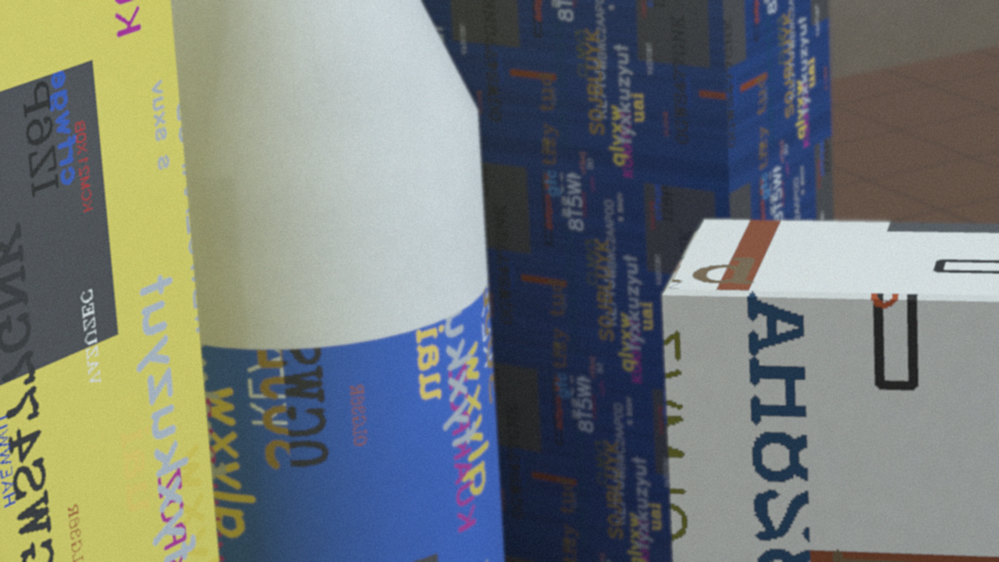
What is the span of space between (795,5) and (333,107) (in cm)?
15.4

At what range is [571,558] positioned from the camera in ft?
2.72

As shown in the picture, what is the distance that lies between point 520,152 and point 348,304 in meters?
0.13

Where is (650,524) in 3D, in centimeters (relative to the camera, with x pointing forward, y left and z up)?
(81.3, -3.6, -5.8)

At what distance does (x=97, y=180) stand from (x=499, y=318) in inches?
10.64

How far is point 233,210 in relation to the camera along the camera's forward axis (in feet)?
2.22

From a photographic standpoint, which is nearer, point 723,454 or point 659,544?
point 723,454

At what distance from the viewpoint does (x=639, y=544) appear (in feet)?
2.68

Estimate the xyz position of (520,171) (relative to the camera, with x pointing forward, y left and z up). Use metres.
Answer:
(0.803, -0.005, 0.026)

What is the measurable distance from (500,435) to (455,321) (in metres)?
0.13

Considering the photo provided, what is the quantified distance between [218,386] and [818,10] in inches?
7.45

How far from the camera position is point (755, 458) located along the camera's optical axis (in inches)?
22.78

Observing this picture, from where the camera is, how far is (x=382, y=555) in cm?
70.2

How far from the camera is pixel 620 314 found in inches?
31.48

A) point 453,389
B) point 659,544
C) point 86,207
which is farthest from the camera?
point 659,544

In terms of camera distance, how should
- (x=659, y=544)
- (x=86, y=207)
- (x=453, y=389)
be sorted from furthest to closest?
(x=659, y=544)
(x=453, y=389)
(x=86, y=207)

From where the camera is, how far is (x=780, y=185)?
2.605 ft

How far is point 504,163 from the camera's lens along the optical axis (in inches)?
31.68

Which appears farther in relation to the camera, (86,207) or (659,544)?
(659,544)

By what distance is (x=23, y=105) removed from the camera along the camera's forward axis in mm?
542

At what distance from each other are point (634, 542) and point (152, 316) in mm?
265

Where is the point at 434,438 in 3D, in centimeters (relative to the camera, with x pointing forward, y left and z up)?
(70.2, 1.3, -3.2)
